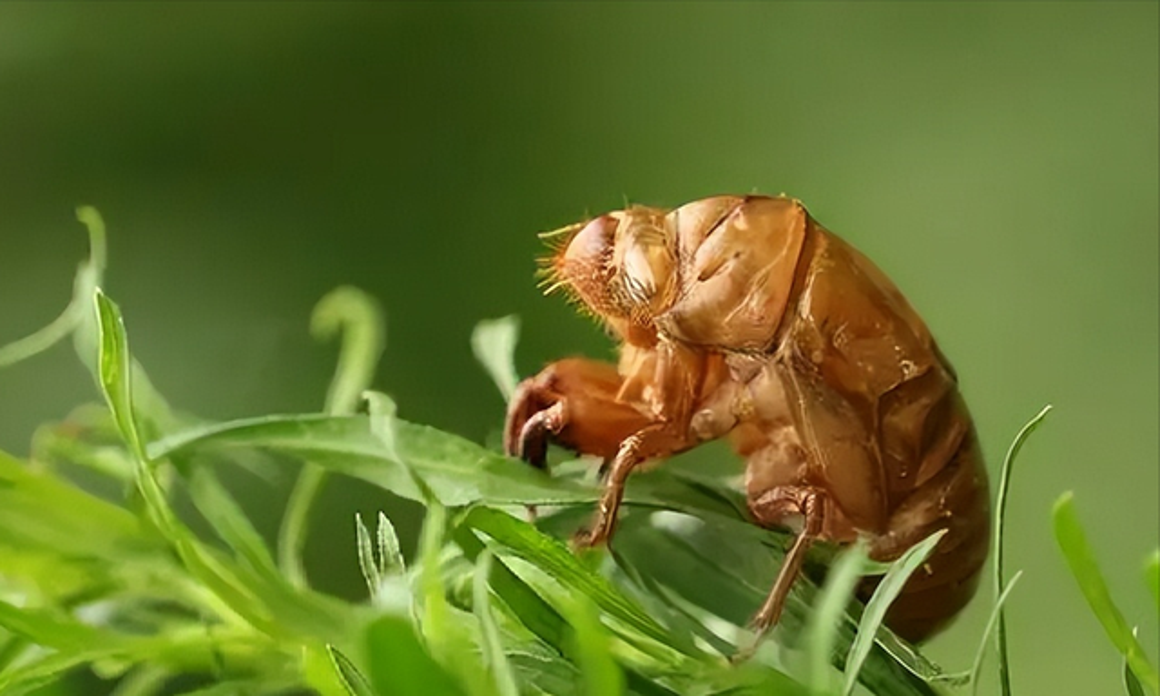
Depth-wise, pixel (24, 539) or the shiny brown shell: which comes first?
It's pixel (24, 539).
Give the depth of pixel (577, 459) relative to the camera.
Pixel (577, 459) sits about 11.4 cm away.
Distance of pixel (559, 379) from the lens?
That's 11.5 cm.
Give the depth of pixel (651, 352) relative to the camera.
The camera is 11.6 cm from pixel (651, 352).
